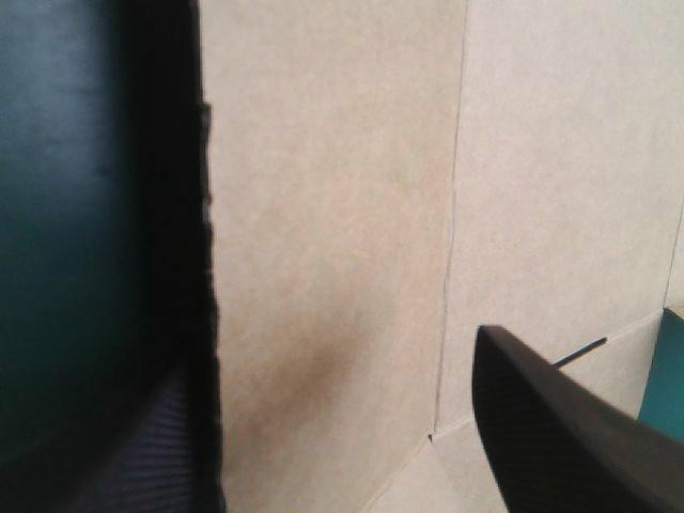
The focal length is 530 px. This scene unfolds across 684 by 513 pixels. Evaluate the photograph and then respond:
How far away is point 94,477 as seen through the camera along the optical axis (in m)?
0.066

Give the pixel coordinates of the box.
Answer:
(330, 214)

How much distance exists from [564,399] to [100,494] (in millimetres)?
68

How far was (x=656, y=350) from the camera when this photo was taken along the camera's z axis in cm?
32.9

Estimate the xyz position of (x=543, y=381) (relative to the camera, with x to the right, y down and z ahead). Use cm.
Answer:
(3.5, 2.6, 9.1)

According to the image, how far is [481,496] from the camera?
9.55 inches

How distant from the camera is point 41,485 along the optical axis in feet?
0.211

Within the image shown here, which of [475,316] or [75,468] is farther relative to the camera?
[475,316]

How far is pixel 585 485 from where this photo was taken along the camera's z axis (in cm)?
7.0

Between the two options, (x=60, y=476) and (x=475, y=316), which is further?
(x=475, y=316)

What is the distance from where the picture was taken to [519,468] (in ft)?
0.311

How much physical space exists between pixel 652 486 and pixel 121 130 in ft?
0.339

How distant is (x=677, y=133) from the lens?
27.2cm

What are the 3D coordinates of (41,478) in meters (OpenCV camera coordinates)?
(-0.037, 0.031, 0.066)

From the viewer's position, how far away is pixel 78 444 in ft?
0.246

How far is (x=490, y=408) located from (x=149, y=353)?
2.91 inches

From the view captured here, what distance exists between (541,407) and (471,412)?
0.471 feet
